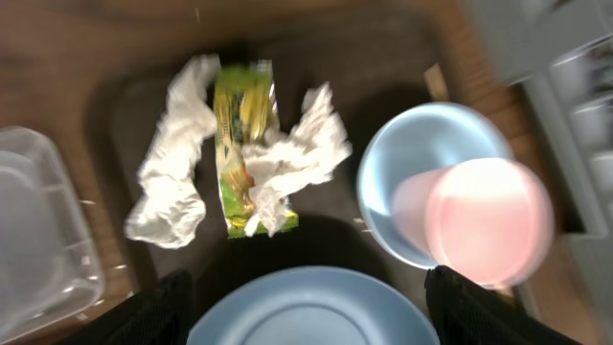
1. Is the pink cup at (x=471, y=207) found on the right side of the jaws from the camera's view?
yes
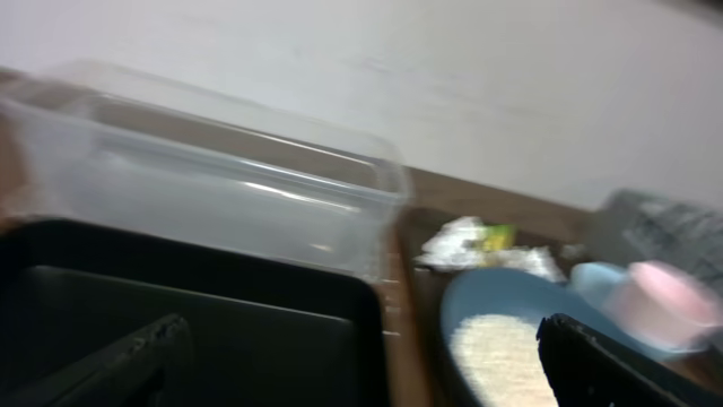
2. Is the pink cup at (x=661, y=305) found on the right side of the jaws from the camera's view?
yes
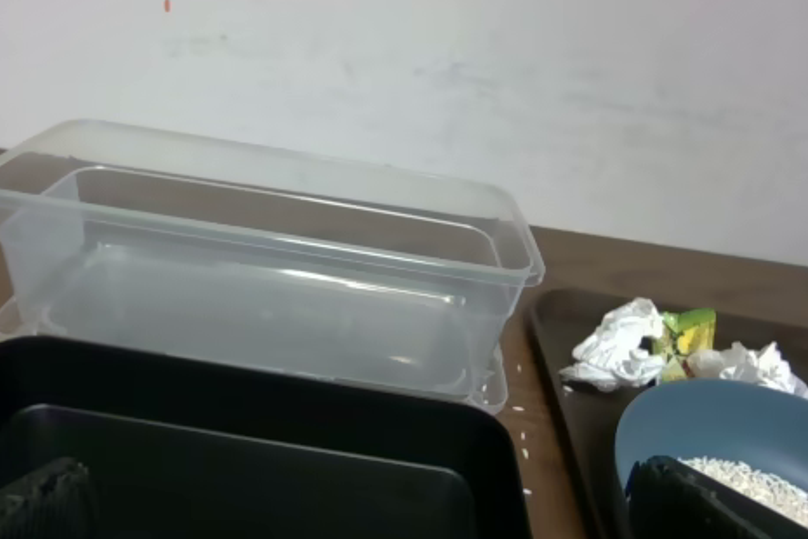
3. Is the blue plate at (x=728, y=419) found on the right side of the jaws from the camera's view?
yes
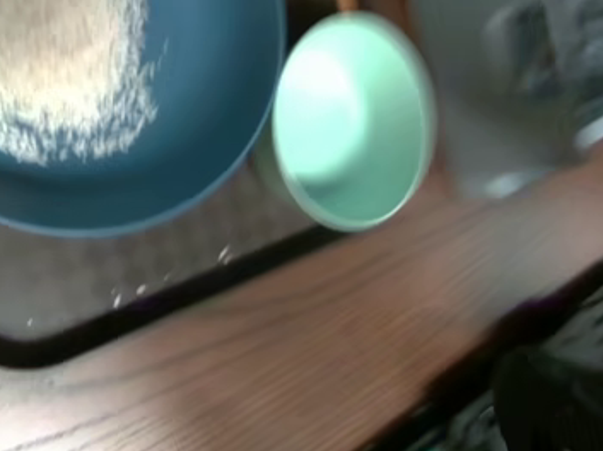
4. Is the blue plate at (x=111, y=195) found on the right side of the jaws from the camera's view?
no
